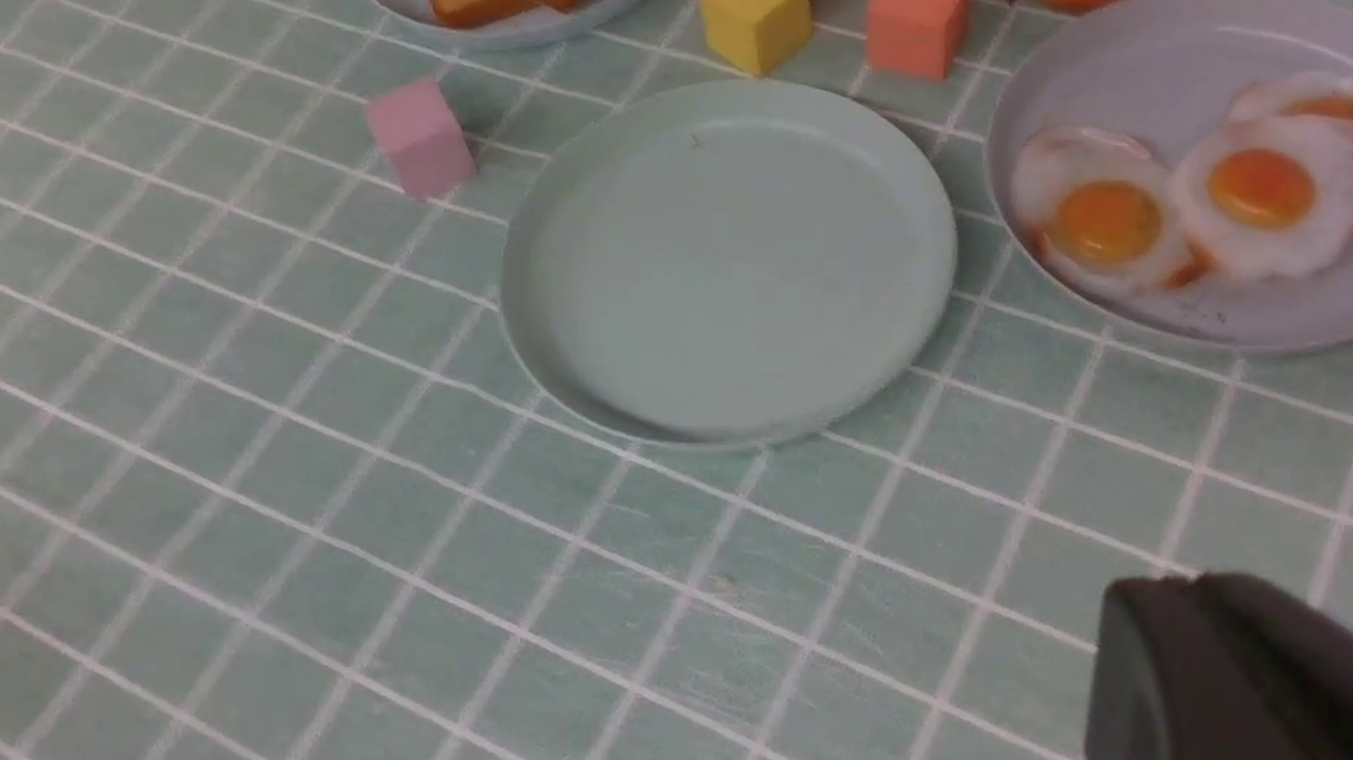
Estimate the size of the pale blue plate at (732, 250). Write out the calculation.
True span ≈ 18.6 cm
Opposite edges: (503, 264), (954, 264)
Span in pixels = 954 - 503 = 451 px
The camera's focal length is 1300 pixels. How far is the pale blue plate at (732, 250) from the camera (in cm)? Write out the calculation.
Depth = focal length × true span / span in pixels = 1300 × 18.6 / 451 = 53.6 cm
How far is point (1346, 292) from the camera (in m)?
0.490
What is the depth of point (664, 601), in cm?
47.1
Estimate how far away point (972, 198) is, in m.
0.547
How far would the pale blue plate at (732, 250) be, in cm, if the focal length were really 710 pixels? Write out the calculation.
Depth = focal length × true span / span in pixels = 710 × 18.6 / 451 = 29.3 cm
